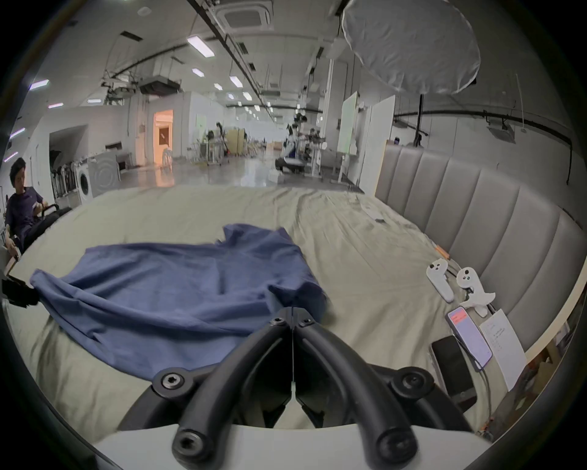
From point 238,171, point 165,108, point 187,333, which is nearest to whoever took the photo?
point 187,333

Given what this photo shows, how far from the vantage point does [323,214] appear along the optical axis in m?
0.65

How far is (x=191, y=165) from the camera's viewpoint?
4.58 meters

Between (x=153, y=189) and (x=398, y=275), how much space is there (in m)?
1.25

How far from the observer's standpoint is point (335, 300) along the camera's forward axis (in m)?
0.30

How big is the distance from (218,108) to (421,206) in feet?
26.54

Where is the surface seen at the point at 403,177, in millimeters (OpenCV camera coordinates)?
(541, -283, 714)

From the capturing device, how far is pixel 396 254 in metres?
0.45

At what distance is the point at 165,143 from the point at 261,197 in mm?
7514

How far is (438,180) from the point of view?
500 millimetres

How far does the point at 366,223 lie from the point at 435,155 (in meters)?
0.43

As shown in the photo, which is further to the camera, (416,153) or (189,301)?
(416,153)

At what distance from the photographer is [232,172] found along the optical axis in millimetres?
3850

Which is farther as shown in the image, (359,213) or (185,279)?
(359,213)

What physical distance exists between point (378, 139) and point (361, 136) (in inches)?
34.46

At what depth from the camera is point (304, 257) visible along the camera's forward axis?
40.5cm

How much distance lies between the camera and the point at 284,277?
329 mm

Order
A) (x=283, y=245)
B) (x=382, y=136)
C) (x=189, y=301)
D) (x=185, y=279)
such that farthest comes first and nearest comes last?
(x=382, y=136) > (x=283, y=245) > (x=185, y=279) > (x=189, y=301)

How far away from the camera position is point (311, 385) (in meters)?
0.07

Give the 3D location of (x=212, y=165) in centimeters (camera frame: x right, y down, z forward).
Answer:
(-241.4, -206.6, 456.4)

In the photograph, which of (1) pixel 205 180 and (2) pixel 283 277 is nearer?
(2) pixel 283 277

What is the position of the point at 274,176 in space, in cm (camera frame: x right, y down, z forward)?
(-34.9, -107.4, 304.3)

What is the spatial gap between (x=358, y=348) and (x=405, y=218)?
0.70 meters
